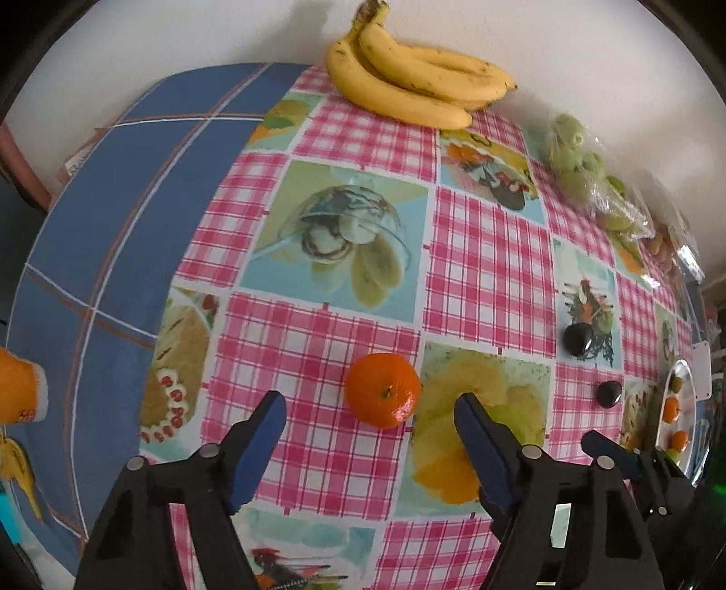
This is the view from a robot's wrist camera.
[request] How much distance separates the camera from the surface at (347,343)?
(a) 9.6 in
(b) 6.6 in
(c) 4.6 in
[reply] (b)
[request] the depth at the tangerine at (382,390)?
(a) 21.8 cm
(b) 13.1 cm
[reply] (b)
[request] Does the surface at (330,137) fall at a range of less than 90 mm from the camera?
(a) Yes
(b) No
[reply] (b)
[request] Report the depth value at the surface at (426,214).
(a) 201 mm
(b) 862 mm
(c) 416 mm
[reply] (a)
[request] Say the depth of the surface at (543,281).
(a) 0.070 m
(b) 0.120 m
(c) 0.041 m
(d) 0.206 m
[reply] (d)
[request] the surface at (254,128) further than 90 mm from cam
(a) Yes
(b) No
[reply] (a)
